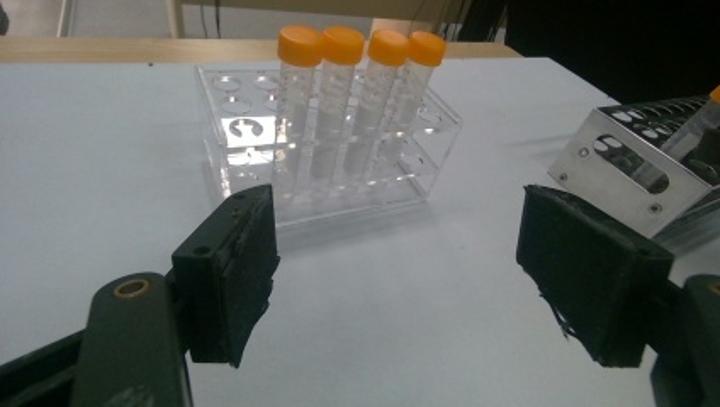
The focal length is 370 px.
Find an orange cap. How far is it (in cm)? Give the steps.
Position in the image: (301, 38)
Edge pixels: (279, 46), (321, 46)
Apparent span = 321 − 279 = 42 px
True span ≈ 1.9 cm
Distance from the camera = focal length × true span ÷ apparent span = 370 × 1.9 ÷ 42 = 16.7 cm
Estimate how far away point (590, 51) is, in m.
1.13
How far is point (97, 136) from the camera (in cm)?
26.6
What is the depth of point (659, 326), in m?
0.07
